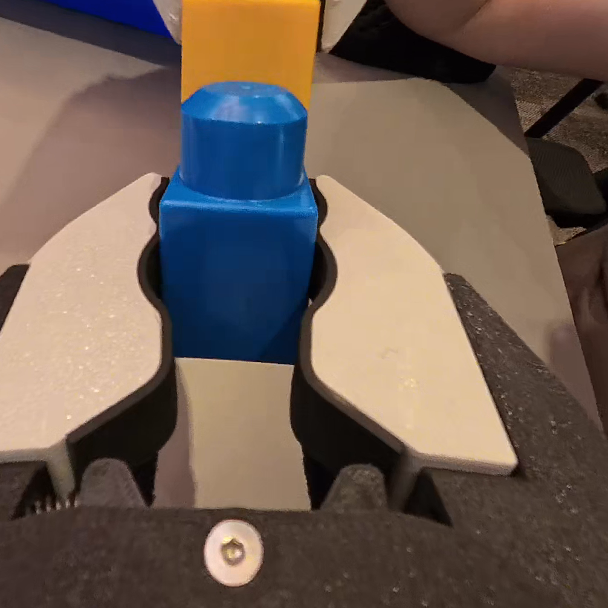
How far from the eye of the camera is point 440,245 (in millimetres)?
353

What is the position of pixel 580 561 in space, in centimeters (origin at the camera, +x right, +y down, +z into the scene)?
(2.9, 2.6, 6.4)

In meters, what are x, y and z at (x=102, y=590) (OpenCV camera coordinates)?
(-0.020, 0.026, 0.050)

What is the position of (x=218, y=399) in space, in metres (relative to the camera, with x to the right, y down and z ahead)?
(-0.048, 0.047, 0.269)

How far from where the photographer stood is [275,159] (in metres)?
0.089

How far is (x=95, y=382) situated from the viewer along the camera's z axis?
0.071m

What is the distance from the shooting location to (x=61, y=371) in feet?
0.234

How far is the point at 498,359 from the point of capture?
0.084 meters

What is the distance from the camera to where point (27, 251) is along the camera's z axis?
25.2cm

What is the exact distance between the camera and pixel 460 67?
0.403 meters

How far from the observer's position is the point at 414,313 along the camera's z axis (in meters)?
0.089

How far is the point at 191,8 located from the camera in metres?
0.098
